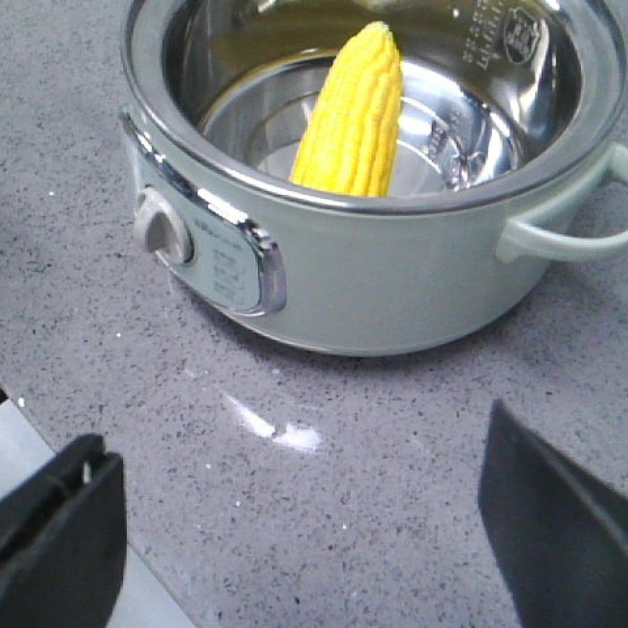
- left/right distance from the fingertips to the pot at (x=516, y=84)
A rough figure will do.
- Close to 5 in to the right.
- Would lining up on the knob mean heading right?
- Nope.
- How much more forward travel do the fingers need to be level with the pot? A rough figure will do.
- Roughly 11 in.
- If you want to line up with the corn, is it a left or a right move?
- From what I can see, right.
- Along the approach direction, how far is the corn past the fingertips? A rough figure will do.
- That'd be 9 in.
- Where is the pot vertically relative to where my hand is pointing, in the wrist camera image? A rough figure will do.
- A correction of 2 in up.
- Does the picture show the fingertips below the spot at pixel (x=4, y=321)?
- Yep.
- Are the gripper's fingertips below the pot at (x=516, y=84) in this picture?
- Yep.
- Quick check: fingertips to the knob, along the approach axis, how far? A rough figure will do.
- 8 in forward.
